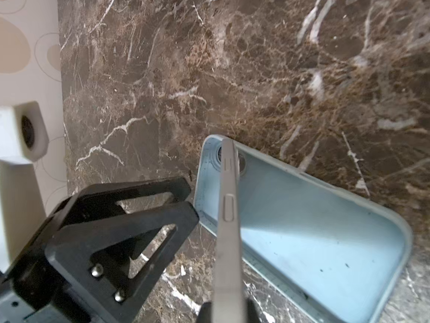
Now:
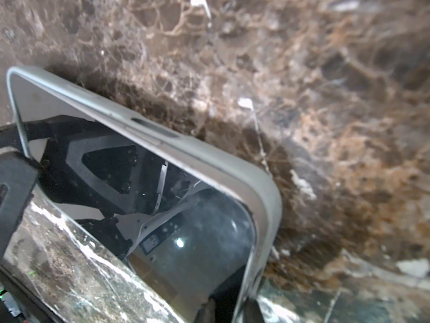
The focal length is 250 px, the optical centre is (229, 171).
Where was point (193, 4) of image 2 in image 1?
[357, 186]
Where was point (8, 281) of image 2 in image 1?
out of view
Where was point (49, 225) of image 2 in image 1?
[185, 310]
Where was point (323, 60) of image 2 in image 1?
out of view
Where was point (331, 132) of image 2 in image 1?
out of view
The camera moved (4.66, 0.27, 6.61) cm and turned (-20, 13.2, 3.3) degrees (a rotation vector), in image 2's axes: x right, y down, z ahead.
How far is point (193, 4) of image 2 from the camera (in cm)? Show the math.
Match in image 1: (357, 186)
Lens distortion: small, but non-square pixels can throw off triangulation
Depth ≈ 7.5 cm
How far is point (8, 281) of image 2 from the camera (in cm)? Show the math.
Match in image 1: out of view, so can't triangulate
Depth ≈ 35.8 cm
